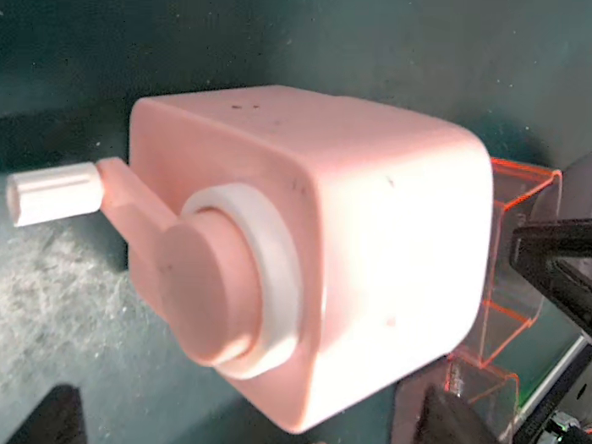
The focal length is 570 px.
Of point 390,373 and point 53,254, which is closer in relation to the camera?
point 390,373

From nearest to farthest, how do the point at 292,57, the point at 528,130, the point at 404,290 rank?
the point at 404,290 → the point at 292,57 → the point at 528,130

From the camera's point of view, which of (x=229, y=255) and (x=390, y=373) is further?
(x=390, y=373)

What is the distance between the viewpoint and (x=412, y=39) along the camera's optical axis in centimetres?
23.1

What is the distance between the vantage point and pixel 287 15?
182 mm

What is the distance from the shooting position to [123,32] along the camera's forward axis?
0.475ft

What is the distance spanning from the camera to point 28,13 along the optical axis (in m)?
0.127

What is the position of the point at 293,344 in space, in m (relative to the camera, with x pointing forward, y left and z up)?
(0.114, 0.001, -0.021)

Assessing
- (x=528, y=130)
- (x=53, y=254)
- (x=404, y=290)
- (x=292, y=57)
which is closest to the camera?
(x=404, y=290)

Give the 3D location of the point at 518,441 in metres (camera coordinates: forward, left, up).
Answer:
(0.411, -0.141, -0.127)

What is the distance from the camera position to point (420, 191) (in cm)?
12.1

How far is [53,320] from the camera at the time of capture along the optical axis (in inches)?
6.18

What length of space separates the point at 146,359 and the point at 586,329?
154 mm

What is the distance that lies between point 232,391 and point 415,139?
123 millimetres

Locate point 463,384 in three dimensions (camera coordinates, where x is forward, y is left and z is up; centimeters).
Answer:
(31.9, -8.4, -7.4)

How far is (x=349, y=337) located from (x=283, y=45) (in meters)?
0.102

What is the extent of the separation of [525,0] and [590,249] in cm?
13.5

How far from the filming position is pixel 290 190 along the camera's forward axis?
0.108 metres

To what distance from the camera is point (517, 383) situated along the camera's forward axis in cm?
37.0

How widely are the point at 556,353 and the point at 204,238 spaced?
38.8 cm

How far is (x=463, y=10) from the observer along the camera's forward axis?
0.250 meters
